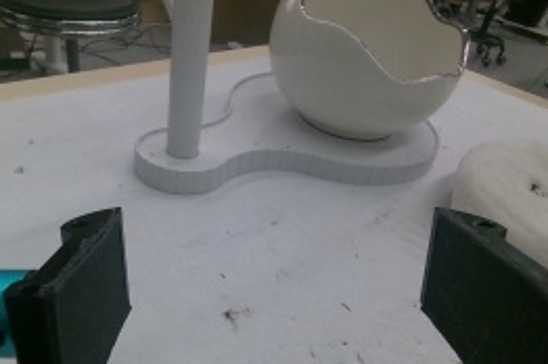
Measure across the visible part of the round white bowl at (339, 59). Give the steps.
True size ≈ 13.2 cm
Edge pixels: (272, 61), (465, 61)
Apparent size = 465 - 272 = 193 px
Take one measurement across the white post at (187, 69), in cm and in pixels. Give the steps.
True size ≈ 1.8 cm
Edge pixels: (172, 68), (205, 71)
Apparent size = √((205 - 172)² + (71 - 68)²) = 33 px
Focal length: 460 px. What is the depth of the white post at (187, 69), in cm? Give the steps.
Distance from the camera = focal length · true size / apparent size = 460 · 1.8 / 33 = 25.1 cm
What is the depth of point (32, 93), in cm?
34.7
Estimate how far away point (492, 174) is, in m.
0.277
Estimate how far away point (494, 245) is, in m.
0.086
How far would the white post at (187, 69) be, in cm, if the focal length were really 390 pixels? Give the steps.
Distance from the camera = focal length · true size / apparent size = 390 · 1.8 / 33 = 21.3 cm
